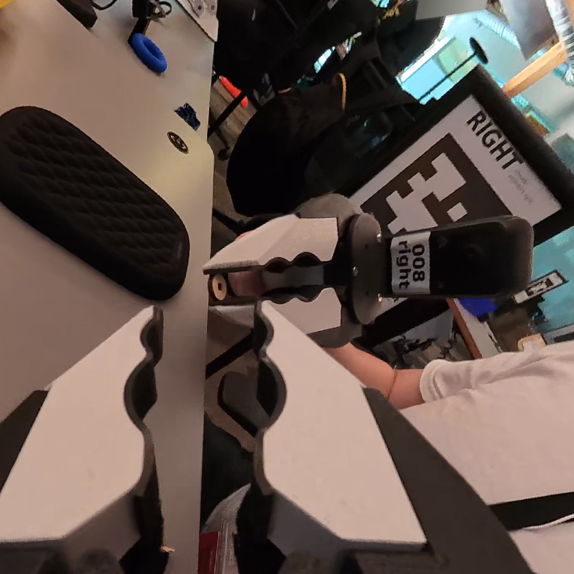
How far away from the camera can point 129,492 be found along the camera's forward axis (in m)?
0.062

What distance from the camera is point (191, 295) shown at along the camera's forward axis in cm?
37.6

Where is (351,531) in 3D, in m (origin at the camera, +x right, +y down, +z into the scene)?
(0.010, 0.039, 0.062)

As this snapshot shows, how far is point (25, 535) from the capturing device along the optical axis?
0.052m

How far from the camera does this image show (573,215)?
579 millimetres

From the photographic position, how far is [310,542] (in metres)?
0.062

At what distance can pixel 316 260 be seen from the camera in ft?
0.786

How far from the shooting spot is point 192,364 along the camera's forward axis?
0.323m

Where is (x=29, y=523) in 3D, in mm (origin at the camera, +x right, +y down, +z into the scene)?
(-42, 38, 54)

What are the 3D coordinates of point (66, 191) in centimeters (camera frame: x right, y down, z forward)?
(-16.7, -7.1, 28.8)

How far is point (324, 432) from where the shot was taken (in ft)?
0.267

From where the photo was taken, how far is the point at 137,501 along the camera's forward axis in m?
0.062
